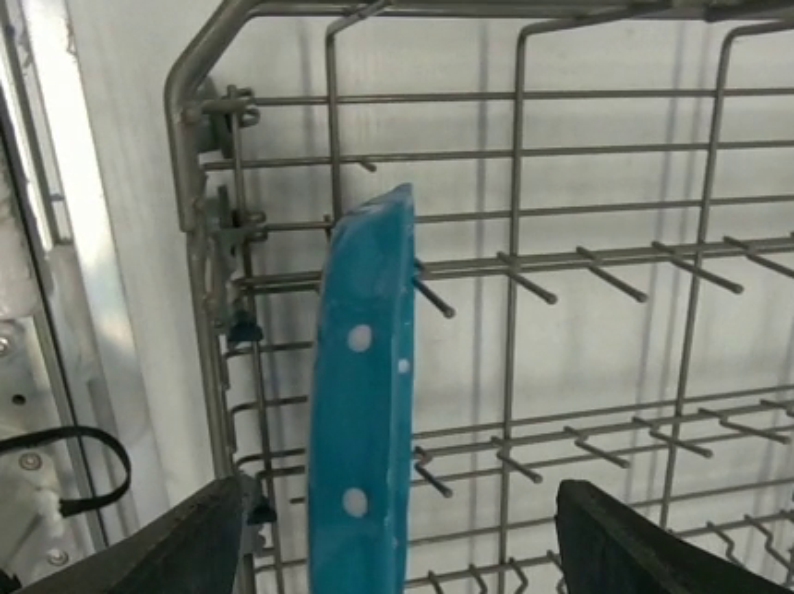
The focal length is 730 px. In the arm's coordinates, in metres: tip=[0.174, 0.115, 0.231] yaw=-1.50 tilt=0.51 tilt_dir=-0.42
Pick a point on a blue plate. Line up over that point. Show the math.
Blue plate: pixel (362, 438)
Going straight down, the gripper lands at: (343, 386)
Gap right in the picture ~ 0.003 m
Gap up in the picture ~ -0.012 m
Picture right, in the arm's axes = (cos(yaw), sin(yaw)) = (cos(-1.50), sin(-1.50)) = (0.071, -0.997)
Picture up, in the arm's axes = (-sin(yaw), cos(yaw)) = (0.997, 0.071)
Move = gap right * picture right + gap up * picture up = 0.003 * (0.071, -0.997) + (-0.012) * (0.997, 0.071) = (-0.012, -0.004) m
New position = tip + move = (0.174, 0.115) + (-0.012, -0.004) = (0.162, 0.111) m
Distance to move = sqrt((-0.012)**2 + (-0.004)**2) = 0.013 m
Lined up before the move (within 0.02 m)? 0.013 < 0.02, so yes
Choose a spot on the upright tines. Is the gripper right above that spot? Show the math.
Upright tines: pixel (438, 294)
Going straight down, the gripper lands at: (343, 386)
Gap right in the picture ~ 0.083 m
Gap up in the picture ~ -0.028 m (as if seen from straight overhead; perspective puts the point's pixel above the landing spot)
Picture right, in the arm's axes = (cos(yaw), sin(yaw)) = (cos(-1.50), sin(-1.50)) = (0.071, -0.997)
Picture up, in the arm's axes = (-sin(yaw), cos(yaw)) = (0.997, 0.071)
Move = gap right * picture right + gap up * picture up = 0.083 * (0.071, -0.997) + (-0.028) * (0.997, 0.071) = (-0.022, -0.085) m
New position = tip + move = (0.174, 0.115) + (-0.022, -0.085) = (0.152, 0.030) m
Distance to move = sqrt((-0.022)**2 + (-0.085)**2) = 0.088 m
Lined up (within 0.02 m)? 0.088 >= 0.02, so no
